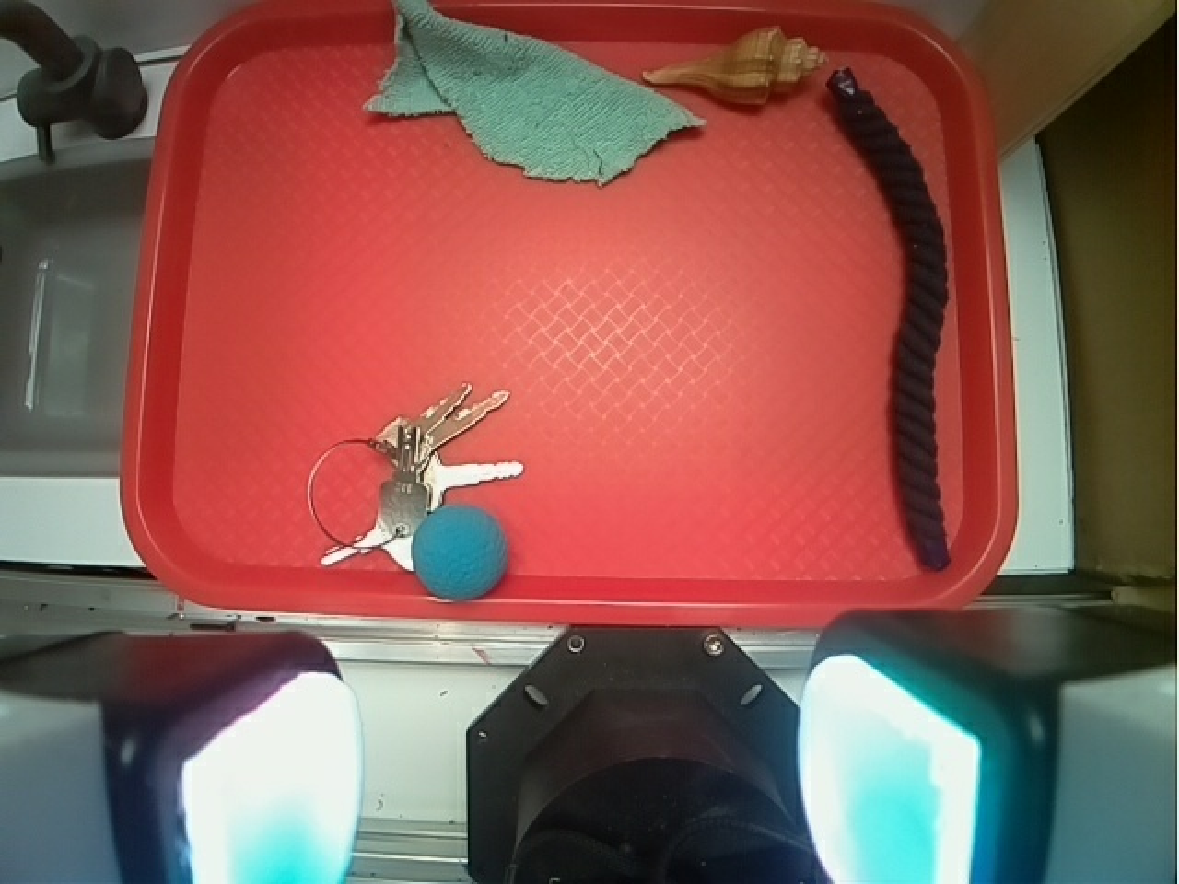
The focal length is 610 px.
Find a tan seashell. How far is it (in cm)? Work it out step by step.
Pixel: (745, 72)
Opposite edges: (726, 46), (748, 105)
Apparent size = sqrt((748 - 726)**2 + (105 - 46)**2) = 63 px
Physical size ~ 3.3 cm
Depth = focal length * physical size / apparent size = 610 * 3.3 / 63 = 32.0 cm
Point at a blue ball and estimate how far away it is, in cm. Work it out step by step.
Pixel: (463, 551)
Opposite edges: (411, 553), (507, 553)
Apparent size = 507 - 411 = 96 px
Physical size ~ 4.3 cm
Depth = focal length * physical size / apparent size = 610 * 4.3 / 96 = 27.3 cm
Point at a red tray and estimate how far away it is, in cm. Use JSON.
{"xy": [700, 369], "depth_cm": 30.2}
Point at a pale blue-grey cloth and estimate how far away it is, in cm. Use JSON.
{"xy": [525, 102], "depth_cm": 31.0}
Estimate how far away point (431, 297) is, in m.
0.306
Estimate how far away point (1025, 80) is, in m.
0.277
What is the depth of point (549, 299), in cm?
30.5
